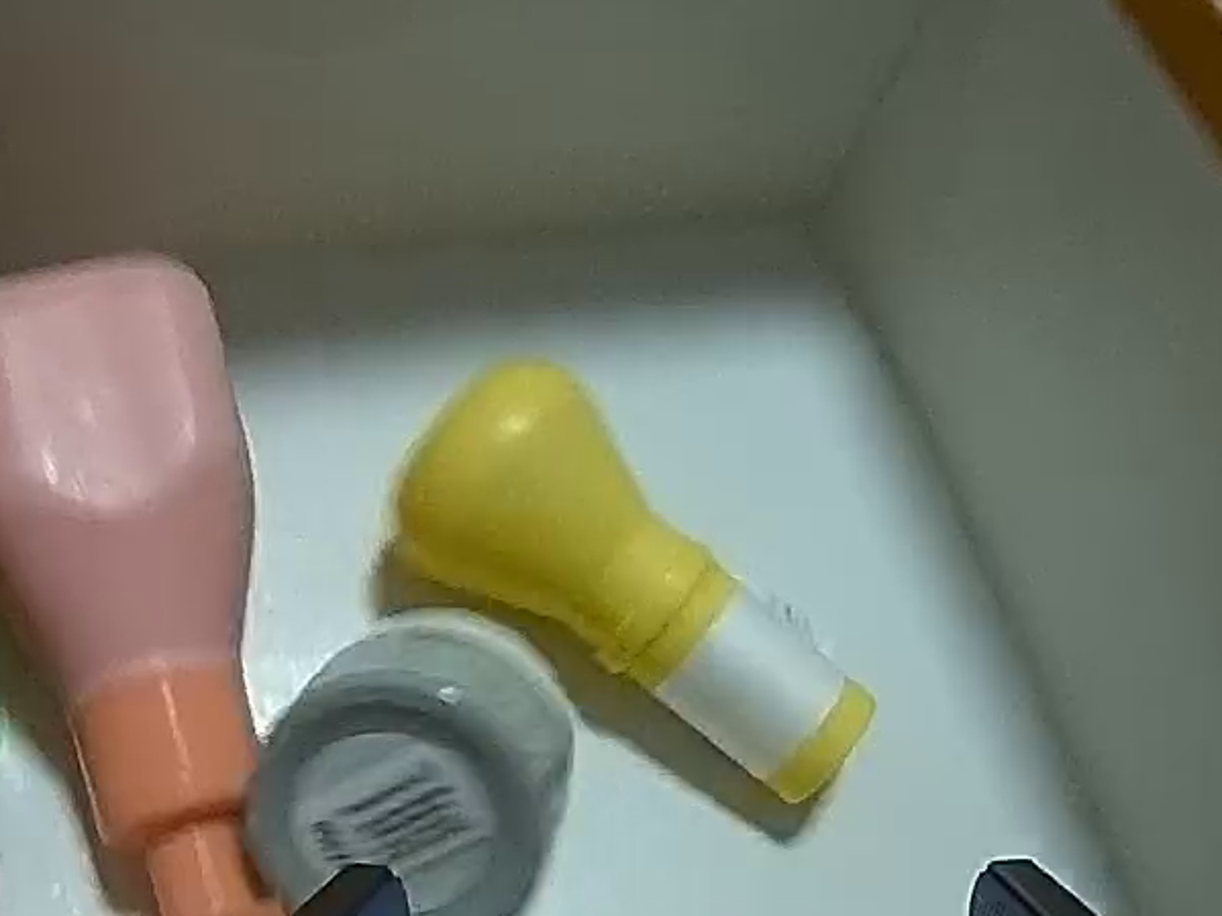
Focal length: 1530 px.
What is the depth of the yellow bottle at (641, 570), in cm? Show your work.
True span ~ 8.3 cm
Endpoints: (419, 437), (873, 710)
Span in the image = sqrt((873 - 419)**2 + (710 - 437)**2) = 530 px
Distance from the camera = focal length * true span / span in the image = 1530 * 8.3 / 530 = 24.0 cm
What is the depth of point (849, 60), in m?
0.277
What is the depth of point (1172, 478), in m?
0.237
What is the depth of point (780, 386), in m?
0.293
